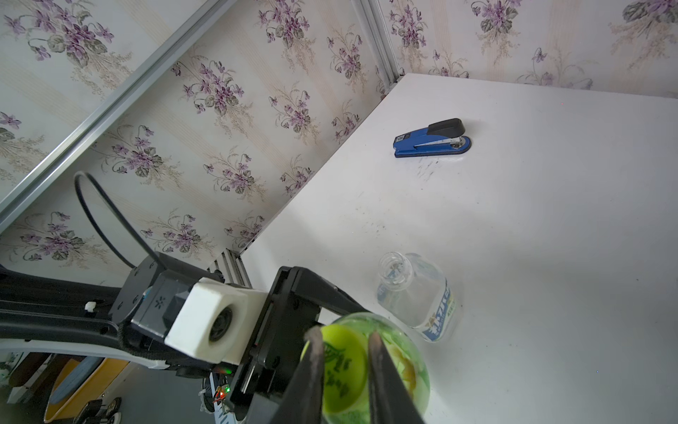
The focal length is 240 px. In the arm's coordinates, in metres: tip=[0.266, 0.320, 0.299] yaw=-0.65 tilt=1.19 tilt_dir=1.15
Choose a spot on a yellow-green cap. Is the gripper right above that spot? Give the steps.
Yellow-green cap: pixel (343, 370)
Going straight down, the gripper lands at: (346, 347)
Offset right in the picture ≈ -0.002 m
Offset up in the picture ≈ -0.007 m
Picture right, in the arm's axes = (cos(yaw), sin(yaw)) = (cos(-0.65), sin(-0.65)) = (0.796, -0.605)
Picture up, in the arm's axes = (-sin(yaw), cos(yaw)) = (0.605, 0.796)
Move = offset right × picture right + offset up × picture up = -0.002 × (0.796, -0.605) + (-0.007) × (0.605, 0.796) = (-0.006, -0.004) m
Target = tip + move = (0.266, 0.320) + (-0.006, -0.004) = (0.260, 0.316) m
Length of the move = √((-0.006)² + (-0.004)²) = 0.007 m
Lined up (within 0.02 m)? 0.007 < 0.02, so yes
